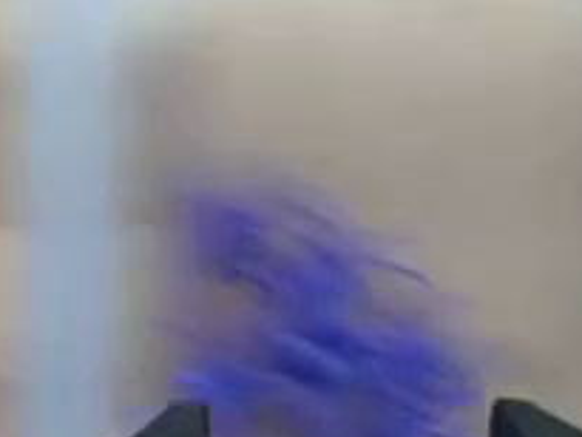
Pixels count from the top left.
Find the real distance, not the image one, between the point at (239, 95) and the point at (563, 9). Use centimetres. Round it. The distance is about 7 centimetres.
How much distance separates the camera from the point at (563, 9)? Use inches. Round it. About 8 inches.
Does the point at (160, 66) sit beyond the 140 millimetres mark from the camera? yes
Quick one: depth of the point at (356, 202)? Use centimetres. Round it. Maybe 19 centimetres.
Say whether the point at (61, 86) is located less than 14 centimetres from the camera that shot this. no
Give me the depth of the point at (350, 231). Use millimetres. Close to 186 millimetres.
